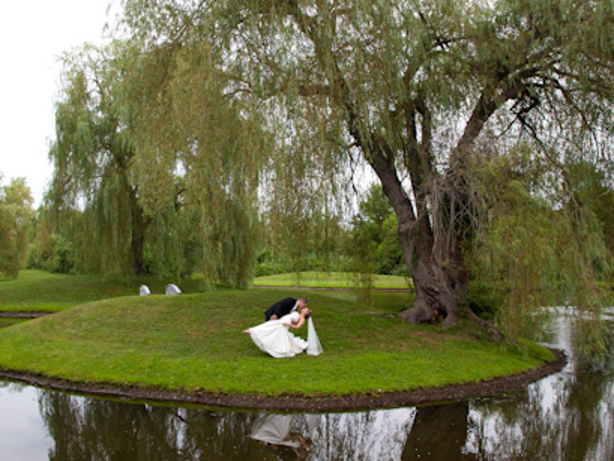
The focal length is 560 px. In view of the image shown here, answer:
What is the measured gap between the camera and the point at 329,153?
11.6 metres

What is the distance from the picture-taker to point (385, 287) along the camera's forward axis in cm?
4078

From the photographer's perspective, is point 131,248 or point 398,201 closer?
point 398,201

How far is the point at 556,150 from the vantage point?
1245cm

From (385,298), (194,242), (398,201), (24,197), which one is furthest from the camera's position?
(24,197)

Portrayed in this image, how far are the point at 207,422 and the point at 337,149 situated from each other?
20.6 ft

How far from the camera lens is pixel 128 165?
24.3m

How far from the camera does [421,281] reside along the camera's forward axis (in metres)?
14.5

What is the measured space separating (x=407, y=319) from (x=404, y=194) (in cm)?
321

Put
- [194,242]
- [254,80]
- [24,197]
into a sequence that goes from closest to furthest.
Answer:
[254,80]
[194,242]
[24,197]

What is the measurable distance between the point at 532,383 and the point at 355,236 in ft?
20.1

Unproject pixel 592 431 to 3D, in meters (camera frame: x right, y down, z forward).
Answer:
(4.24, 3.00, 8.50)

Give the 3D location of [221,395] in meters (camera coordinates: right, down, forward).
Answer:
(-1.51, 2.92, 9.83)

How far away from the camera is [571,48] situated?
1158cm

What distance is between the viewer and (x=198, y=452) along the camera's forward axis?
7.14 m

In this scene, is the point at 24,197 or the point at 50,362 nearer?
the point at 50,362

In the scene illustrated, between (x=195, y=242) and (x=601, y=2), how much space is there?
1863cm

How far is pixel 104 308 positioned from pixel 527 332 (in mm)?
11106

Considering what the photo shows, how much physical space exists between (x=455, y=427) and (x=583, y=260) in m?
4.73

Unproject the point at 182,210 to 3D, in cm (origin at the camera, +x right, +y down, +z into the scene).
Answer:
(-520, -81, 2329)

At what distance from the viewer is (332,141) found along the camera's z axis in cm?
1184

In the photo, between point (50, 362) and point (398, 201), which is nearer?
point (50, 362)

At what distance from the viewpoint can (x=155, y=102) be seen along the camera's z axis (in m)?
12.2
